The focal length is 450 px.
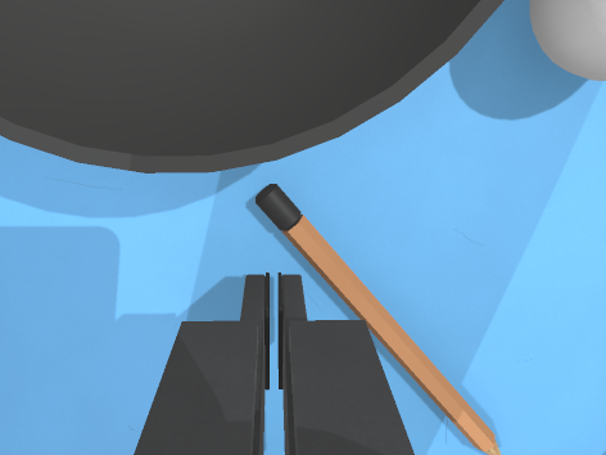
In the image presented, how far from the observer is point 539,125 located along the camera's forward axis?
13.1cm

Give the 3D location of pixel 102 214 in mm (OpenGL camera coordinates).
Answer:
(-59, 4, -129)

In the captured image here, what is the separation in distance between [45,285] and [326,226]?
8.8 cm

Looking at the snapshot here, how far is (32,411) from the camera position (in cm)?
14.9

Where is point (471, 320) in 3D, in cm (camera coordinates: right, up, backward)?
(5.4, -3.0, -15.0)

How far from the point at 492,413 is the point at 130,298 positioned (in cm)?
12.9

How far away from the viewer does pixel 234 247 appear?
13.6 centimetres

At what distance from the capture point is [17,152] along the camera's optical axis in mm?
122

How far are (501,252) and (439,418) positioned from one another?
6.3 centimetres

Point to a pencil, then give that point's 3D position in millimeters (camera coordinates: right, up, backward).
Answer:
[374, 316], at (21, -27, -138)

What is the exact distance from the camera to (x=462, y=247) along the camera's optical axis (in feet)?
0.465

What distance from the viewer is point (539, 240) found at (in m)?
0.143

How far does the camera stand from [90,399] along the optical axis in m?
0.149

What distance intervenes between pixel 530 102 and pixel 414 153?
3.5cm

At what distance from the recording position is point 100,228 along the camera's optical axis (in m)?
0.131
